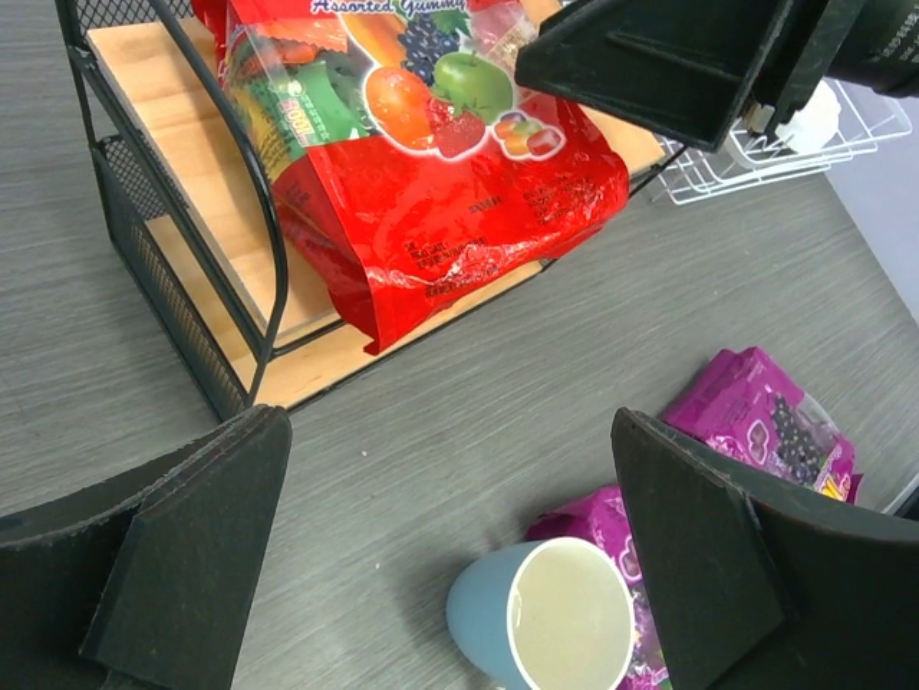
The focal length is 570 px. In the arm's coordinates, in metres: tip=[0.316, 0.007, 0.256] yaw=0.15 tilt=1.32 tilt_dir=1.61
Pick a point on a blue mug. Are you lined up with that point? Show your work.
Blue mug: at (540, 614)
Going straight down, the gripper lands at: (298, 521)
Error right in the picture ≈ 0.151 m
Error up in the picture ≈ -0.055 m
Picture right, in the arm's axes = (cos(yaw), sin(yaw)) = (cos(0.15), sin(0.15)) = (0.989, 0.149)
Picture up, in the arm's axes = (-sin(yaw), cos(yaw)) = (-0.149, 0.989)
Move = error right * picture right + error up * picture up = 0.151 * (0.989, 0.149) + (-0.055) * (-0.149, 0.989) = (0.158, -0.032) m
Goal = tip + move = (0.316, 0.007) + (0.158, -0.032) = (0.474, -0.025) m
Distance to move = sqrt(0.158^2 + (-0.032)^2) = 0.161 m
Lined up (within 0.02 m)? 0.161 >= 0.02, so no
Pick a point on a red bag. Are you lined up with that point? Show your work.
Red bag: at (425, 176)
Going straight down, the gripper lands at: (298, 521)
Error right in the picture ≈ -0.001 m
Error up in the picture ≈ 0.096 m
Picture right, in the arm's axes = (cos(yaw), sin(yaw)) = (cos(0.15), sin(0.15)) = (0.989, 0.149)
Picture up, in the arm's axes = (-sin(yaw), cos(yaw)) = (-0.149, 0.989)
Move = error right * picture right + error up * picture up = -0.001 * (0.989, 0.149) + 0.096 * (-0.149, 0.989) = (-0.015, 0.095) m
Goal = tip + move = (0.316, 0.007) + (-0.015, 0.095) = (0.301, 0.102) m
Distance to move = sqrt((-0.015)^2 + 0.095^2) = 0.096 m
Lined up (within 0.02 m)? 0.096 >= 0.02, so no
